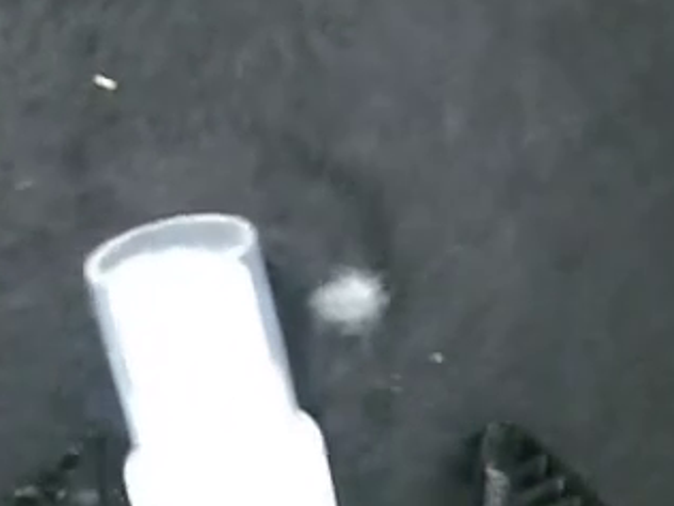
From the viewpoint of this photo, the point at 387,374 is 120mm away.
Measured from the camera, the point at 553,428 is 127mm away.
The point at 338,438 has a depth from the camera of 123mm.
The distance from the camera to the point at 402,225 is 113mm.
The depth of the point at 62,148 is 103mm.
